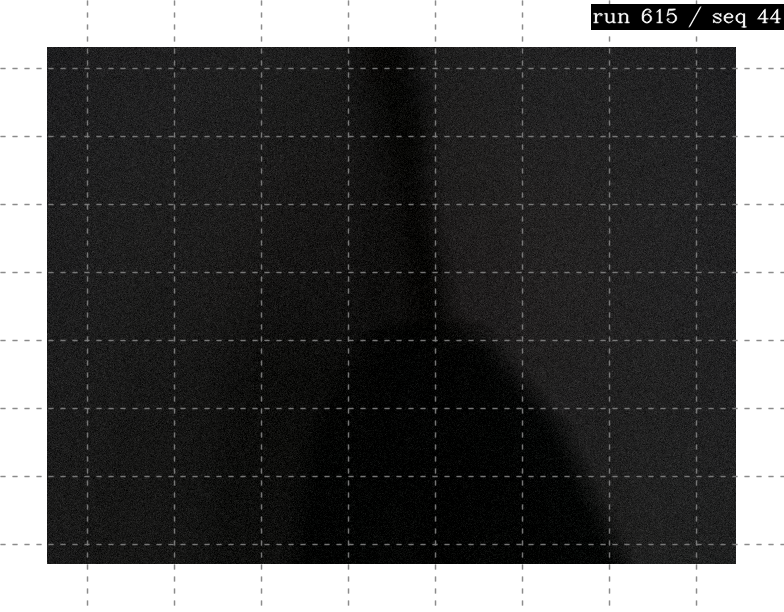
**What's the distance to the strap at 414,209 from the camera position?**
roughly 7.8 cm

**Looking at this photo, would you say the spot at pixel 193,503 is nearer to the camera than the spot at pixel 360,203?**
yes

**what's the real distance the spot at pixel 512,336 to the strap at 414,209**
roughly 4.8 cm

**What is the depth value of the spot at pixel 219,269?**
roughly 10.1 cm

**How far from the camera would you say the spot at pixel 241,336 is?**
roughly 9.7 cm

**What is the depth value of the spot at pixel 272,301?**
roughly 10.0 cm

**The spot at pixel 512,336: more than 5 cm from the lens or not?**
yes

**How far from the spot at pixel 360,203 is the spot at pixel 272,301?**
roughly 3.3 cm

